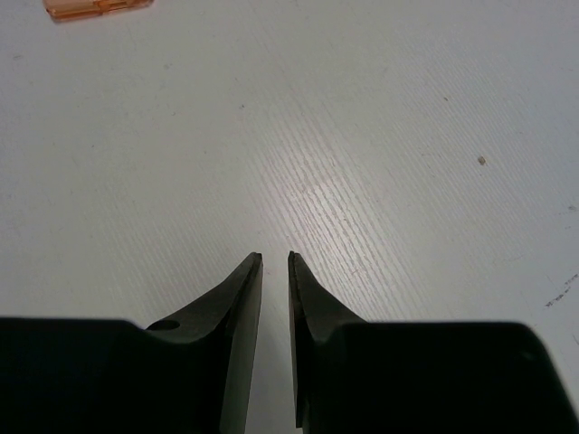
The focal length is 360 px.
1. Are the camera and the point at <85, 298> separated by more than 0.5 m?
Nope.
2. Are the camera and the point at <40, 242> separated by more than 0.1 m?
Yep.
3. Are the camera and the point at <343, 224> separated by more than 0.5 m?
Nope.
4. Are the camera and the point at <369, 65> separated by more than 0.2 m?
Yep.
